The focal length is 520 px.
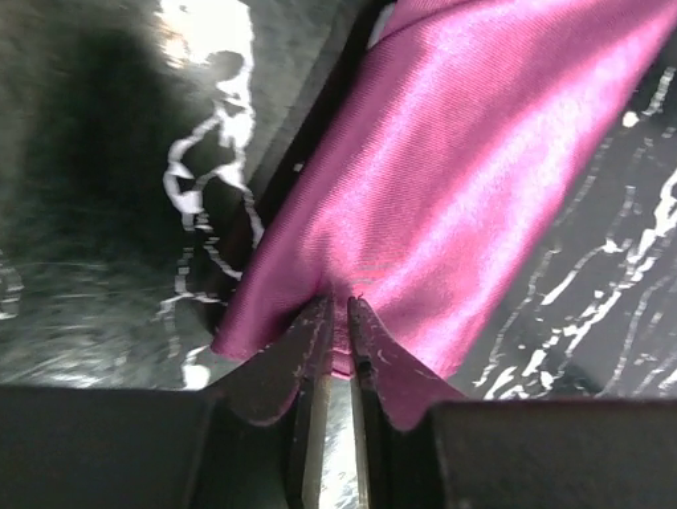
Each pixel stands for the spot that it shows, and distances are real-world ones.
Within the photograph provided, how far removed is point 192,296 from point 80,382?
35mm

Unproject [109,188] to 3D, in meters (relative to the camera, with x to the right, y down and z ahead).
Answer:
(-0.050, -0.014, 0.113)

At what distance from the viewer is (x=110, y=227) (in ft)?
0.384

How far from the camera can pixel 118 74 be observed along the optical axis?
10.4 centimetres

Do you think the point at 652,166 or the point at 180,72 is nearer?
the point at 180,72

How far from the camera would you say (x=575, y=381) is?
0.263 m

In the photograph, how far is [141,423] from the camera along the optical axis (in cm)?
3.3

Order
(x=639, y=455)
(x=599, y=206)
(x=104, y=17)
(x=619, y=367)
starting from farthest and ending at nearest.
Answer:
(x=619, y=367)
(x=599, y=206)
(x=104, y=17)
(x=639, y=455)

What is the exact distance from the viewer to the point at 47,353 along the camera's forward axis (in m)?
0.124

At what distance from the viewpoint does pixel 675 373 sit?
0.325 m

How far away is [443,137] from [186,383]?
0.099 meters

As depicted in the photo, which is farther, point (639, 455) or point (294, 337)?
point (294, 337)

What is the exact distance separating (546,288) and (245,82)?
152 mm

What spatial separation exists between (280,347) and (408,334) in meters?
0.071

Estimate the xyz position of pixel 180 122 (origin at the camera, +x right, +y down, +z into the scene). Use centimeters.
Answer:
(-3.5, -2.9, 11.4)

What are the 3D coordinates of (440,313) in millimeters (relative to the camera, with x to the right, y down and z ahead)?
(33, 19, 166)

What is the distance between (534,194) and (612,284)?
0.106 metres

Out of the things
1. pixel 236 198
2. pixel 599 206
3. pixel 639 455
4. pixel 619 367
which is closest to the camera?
pixel 639 455

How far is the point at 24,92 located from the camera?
98 mm

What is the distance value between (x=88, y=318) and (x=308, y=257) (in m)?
0.055

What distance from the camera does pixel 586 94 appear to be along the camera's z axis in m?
0.148

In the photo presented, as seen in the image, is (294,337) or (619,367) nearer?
(294,337)

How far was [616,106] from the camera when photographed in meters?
0.157
